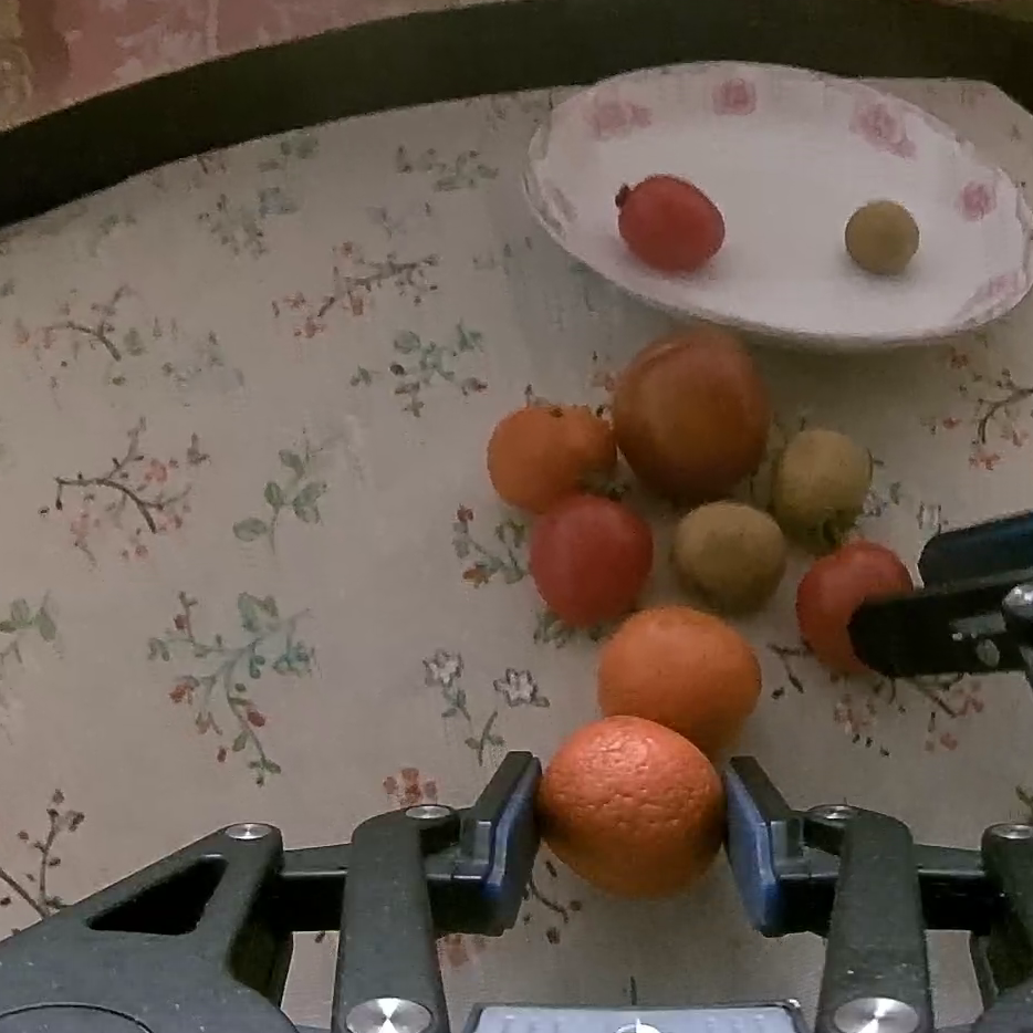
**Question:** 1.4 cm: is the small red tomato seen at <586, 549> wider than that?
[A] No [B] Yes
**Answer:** B

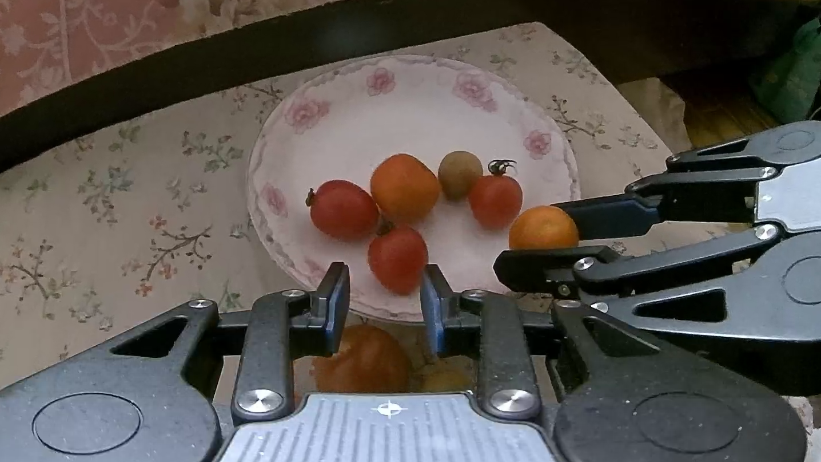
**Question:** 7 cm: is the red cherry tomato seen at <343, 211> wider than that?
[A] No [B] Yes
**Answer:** A

